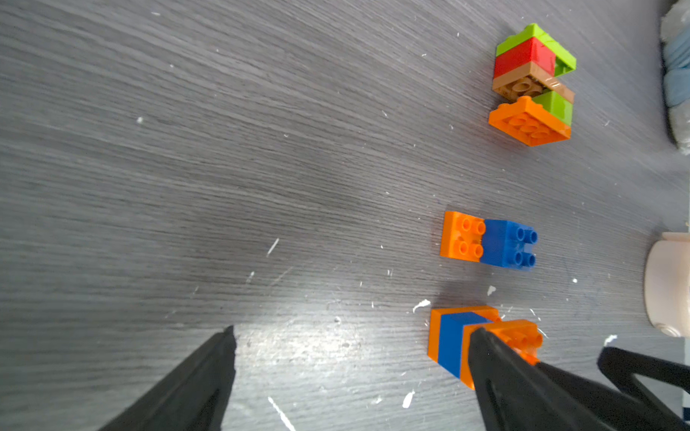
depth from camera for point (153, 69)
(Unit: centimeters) 11.4 centimeters
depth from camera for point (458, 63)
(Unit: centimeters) 19.6 centimeters
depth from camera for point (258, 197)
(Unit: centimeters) 13.5 centimeters
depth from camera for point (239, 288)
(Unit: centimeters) 13.2 centimeters
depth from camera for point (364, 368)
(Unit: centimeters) 16.4 centimeters
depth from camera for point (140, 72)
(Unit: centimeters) 11.2 centimeters
